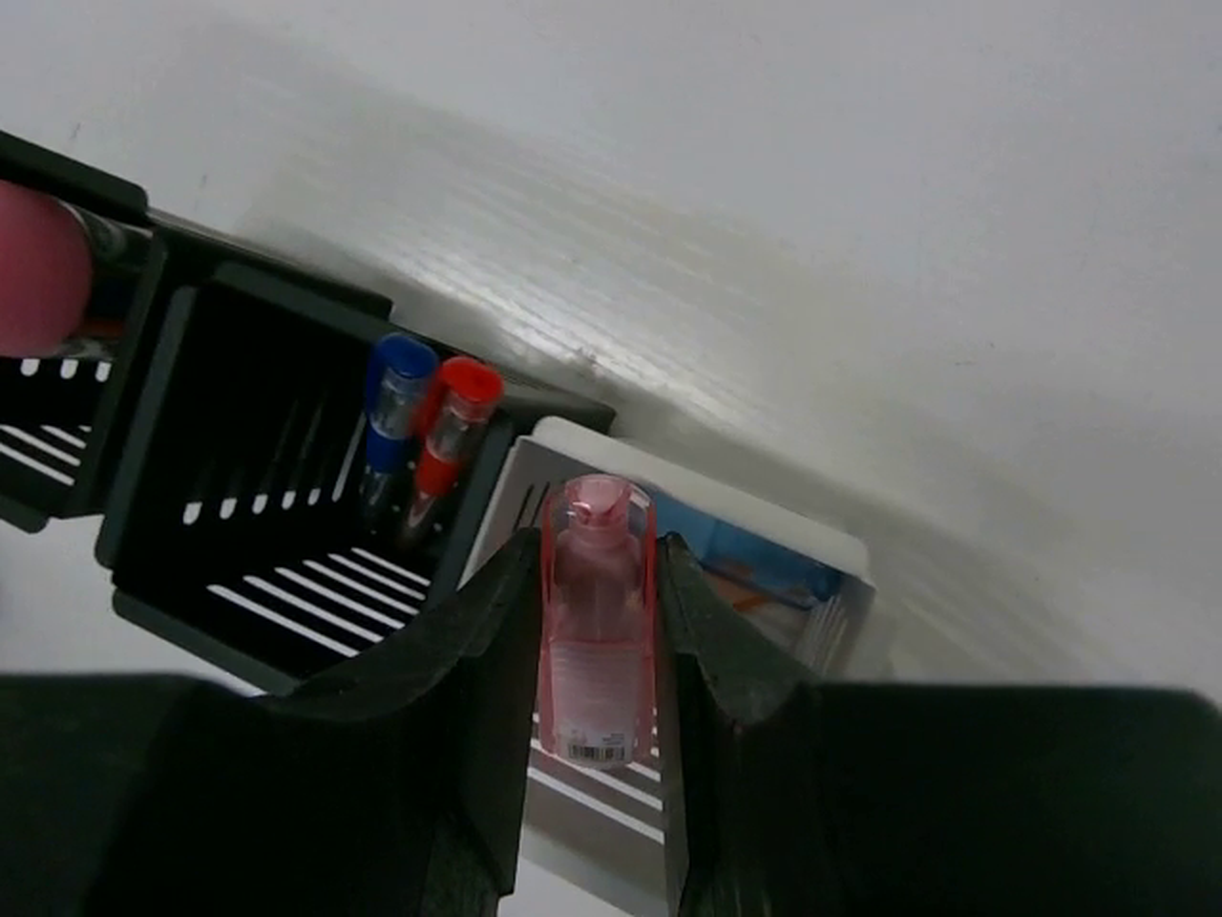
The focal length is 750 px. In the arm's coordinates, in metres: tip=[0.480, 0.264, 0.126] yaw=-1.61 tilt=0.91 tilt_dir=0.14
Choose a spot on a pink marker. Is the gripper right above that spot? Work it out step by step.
Pink marker: pixel (596, 574)
Going straight down, the gripper lands at: (598, 549)
Offset right in the picture ≈ 0.003 m
Offset up in the picture ≈ -0.004 m
Picture right, in the arm's axes = (cos(yaw), sin(yaw)) = (cos(-1.61), sin(-1.61)) = (-0.039, -0.999)
Picture up, in the arm's axes = (-sin(yaw), cos(yaw)) = (0.999, -0.039)
Move = offset right * picture right + offset up * picture up = 0.003 * (-0.039, -0.999) + (-0.004) * (0.999, -0.039) = (-0.004, -0.003) m
Goal = tip + move = (0.480, 0.264) + (-0.004, -0.003) = (0.476, 0.261) m
Distance to move = sqrt((-0.004)^2 + (-0.003)^2) = 0.005 m
Lined up (within 0.02 m)? 0.005 < 0.02, so yes
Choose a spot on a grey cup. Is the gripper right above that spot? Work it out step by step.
Grey cup: pixel (726, 497)
Going straight down, the gripper lands at: (598, 549)
Offset right in the picture ≈ 0.026 m
Offset up in the picture ≈ 0.010 m
Picture right, in the arm's axes = (cos(yaw), sin(yaw)) = (cos(-1.61), sin(-1.61)) = (-0.039, -0.999)
Picture up, in the arm's axes = (-sin(yaw), cos(yaw)) = (0.999, -0.039)
Move = offset right * picture right + offset up * picture up = 0.026 * (-0.039, -0.999) + 0.010 * (0.999, -0.039) = (0.009, -0.026) m
Goal = tip + move = (0.480, 0.264) + (0.009, -0.026) = (0.489, 0.238) m
Distance to move = sqrt(0.009^2 + (-0.026)^2) = 0.028 m
Lined up (within 0.02 m)? 0.028 >= 0.02, so no
